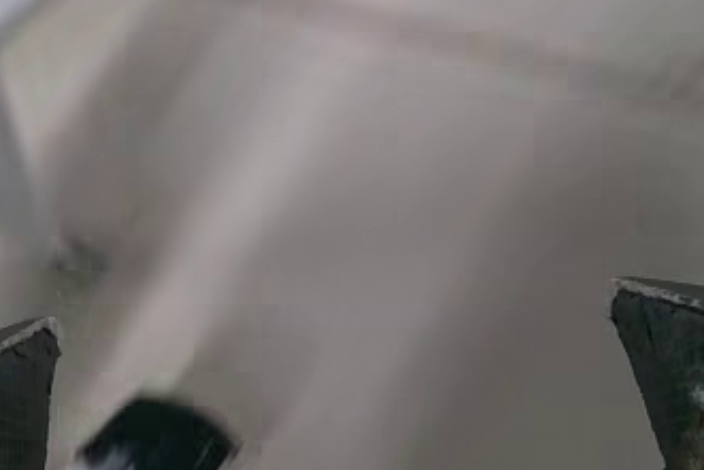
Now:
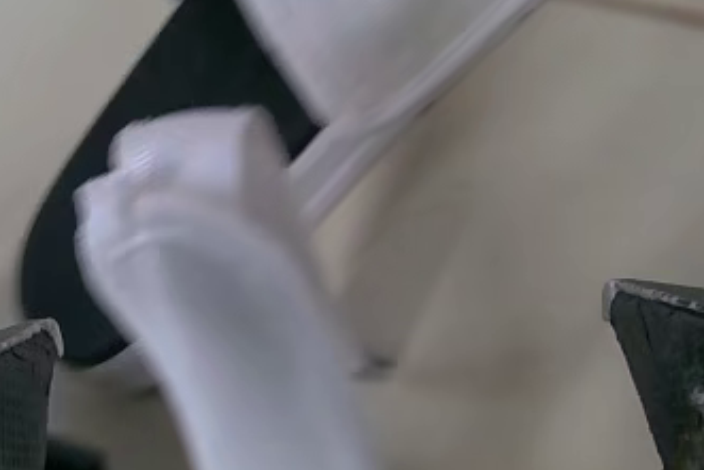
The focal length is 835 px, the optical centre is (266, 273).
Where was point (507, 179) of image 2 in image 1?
[45, 105]
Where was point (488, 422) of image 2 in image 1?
out of view
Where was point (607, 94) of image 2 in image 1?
[135, 34]
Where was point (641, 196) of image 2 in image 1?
[150, 114]
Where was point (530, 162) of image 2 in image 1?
[66, 90]
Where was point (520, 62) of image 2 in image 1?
[69, 9]
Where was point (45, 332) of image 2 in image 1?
on the gripper
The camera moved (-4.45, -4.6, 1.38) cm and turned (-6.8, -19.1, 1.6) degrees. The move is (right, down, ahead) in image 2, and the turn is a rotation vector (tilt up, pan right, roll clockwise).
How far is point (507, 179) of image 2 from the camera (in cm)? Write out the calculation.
Match in image 1: (45, 105)
Lens distortion: small
Without the rotation = (45, 105) rotated by (6.8, 19.1, -1.6) degrees = (320, 8)
Parallax in x = 320 - 507 = -187 px
Pixels from centre = 320 - 266 = 54 px
Depth = (focal length * move right - pixels from centre * move ahead) / parallax = (835 * (-4.45) - 54 * 1.38) / (-187) = (-3715.75 - 74.52) / (-187) = -3790.27 / (-187) = 20.3 cm
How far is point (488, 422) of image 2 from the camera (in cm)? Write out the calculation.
Match in image 1: out of view, so can't triangulate
Depth by eye ≈ 18.4 cm
